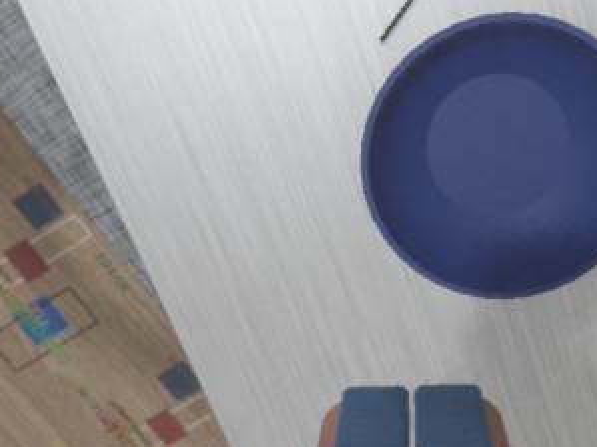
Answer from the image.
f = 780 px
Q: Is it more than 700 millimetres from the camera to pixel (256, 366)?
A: no
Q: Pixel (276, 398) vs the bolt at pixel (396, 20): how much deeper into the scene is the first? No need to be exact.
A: roughly 65 millimetres
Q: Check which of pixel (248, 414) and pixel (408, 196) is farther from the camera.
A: pixel (248, 414)
